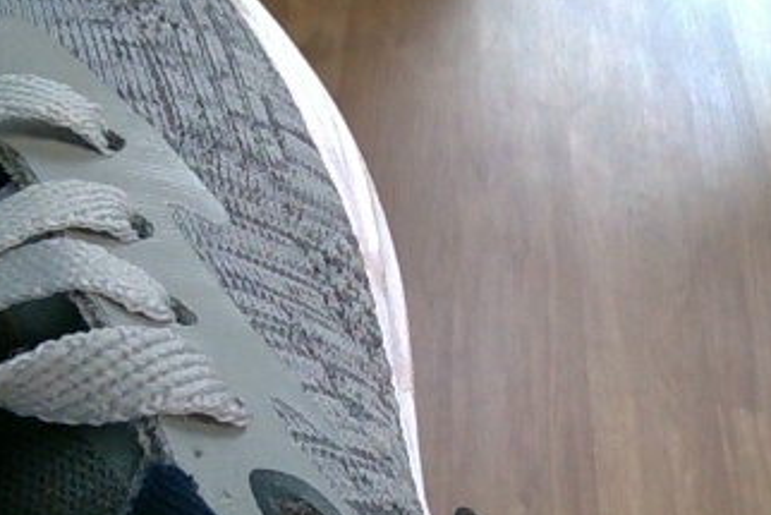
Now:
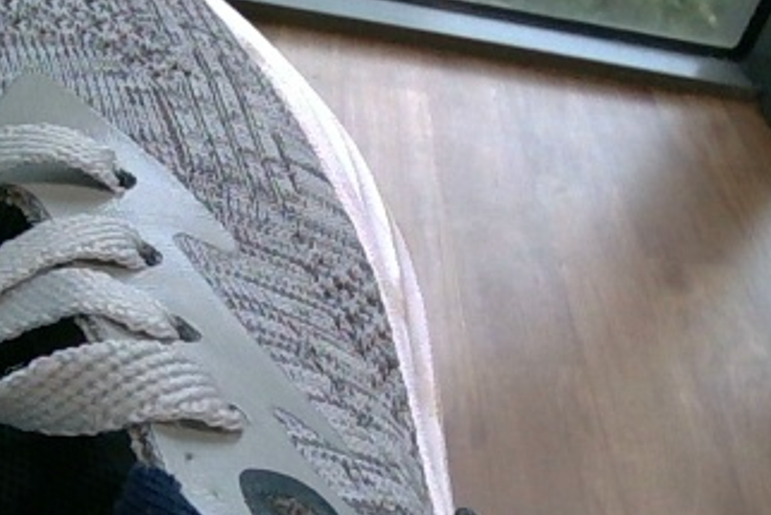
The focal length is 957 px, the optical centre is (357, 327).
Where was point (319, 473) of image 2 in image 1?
moved
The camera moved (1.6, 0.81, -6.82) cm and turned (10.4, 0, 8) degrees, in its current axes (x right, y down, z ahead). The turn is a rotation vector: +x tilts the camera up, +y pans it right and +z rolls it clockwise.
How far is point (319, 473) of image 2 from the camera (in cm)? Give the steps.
In image 1: it moved, so can't triangulate
Estimated depth ≈ 8.5 cm
